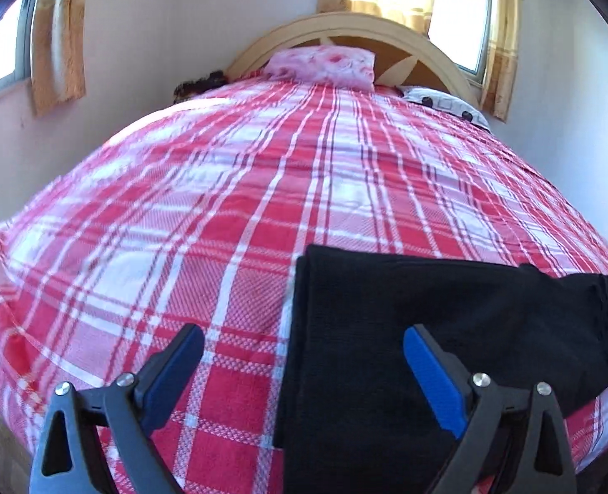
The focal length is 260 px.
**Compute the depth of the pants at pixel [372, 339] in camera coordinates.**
The depth is 12.6 cm.

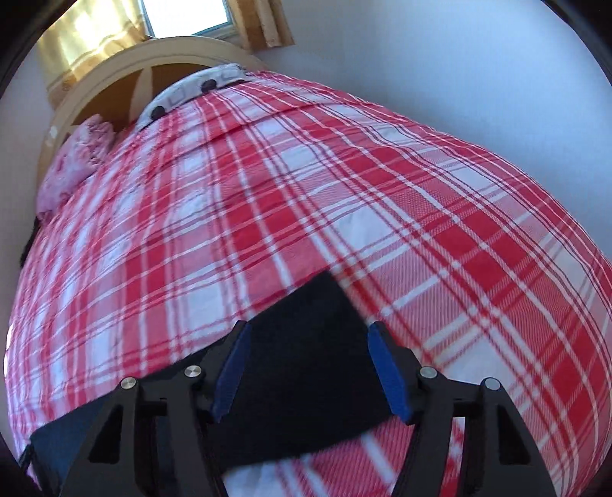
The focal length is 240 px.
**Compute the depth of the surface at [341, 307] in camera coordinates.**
The depth is 16.7 cm.

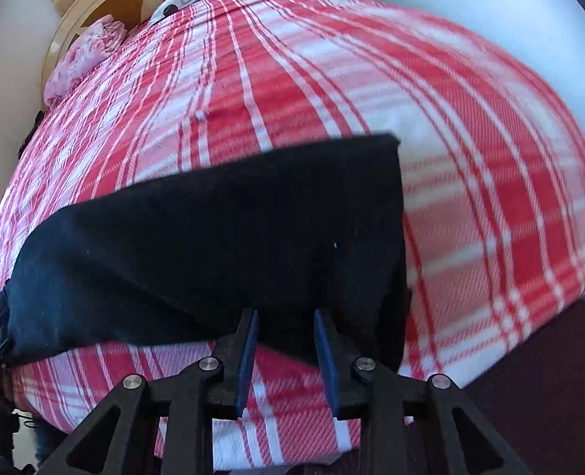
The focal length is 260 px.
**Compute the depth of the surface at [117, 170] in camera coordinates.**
The depth is 19.5 cm.

